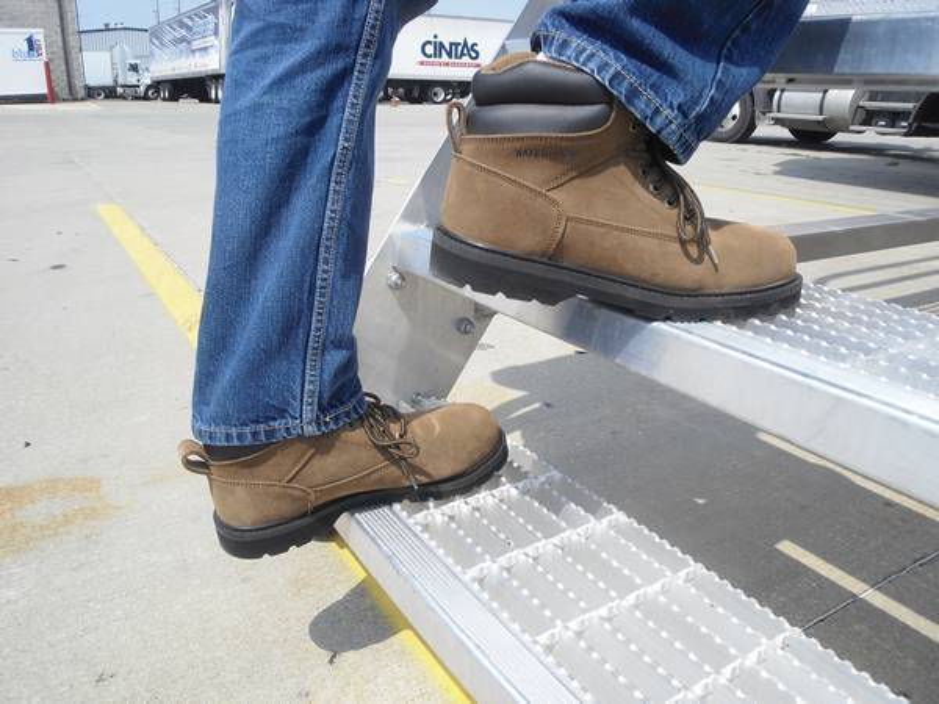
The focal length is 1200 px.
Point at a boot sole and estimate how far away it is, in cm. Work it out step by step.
Location: (590, 283)
Opposite edges: (431, 262), (797, 302)
Span in pixels = √((797 - 431)² + (302 - 262)²) = 368 px
Actual span ≈ 33.6 cm
Depth = focal length × actual span / span in pixels = 1200 × 33.6 / 368 = 109.6 cm
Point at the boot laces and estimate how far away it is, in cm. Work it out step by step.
Location: (678, 201)
Opposite edges: (645, 140), (715, 268)
Span in pixels = √((715 - 645)² + (268 - 140)²) = 146 px
Actual span ≈ 13.4 cm
Depth = focal length × actual span / span in pixels = 1200 × 13.4 / 146 = 110.1 cm
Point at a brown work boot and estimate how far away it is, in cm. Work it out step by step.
Location: (589, 207)
Opposite edges: (448, 125), (789, 304)
Span in pixels = √((789 - 448)² + (304 - 125)²) = 385 px
Actual span ≈ 34.7 cm
Depth = focal length × actual span / span in pixels = 1200 × 34.7 / 385 = 108.2 cm
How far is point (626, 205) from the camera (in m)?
1.082
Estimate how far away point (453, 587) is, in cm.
104.9
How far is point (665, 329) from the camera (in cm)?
104.8
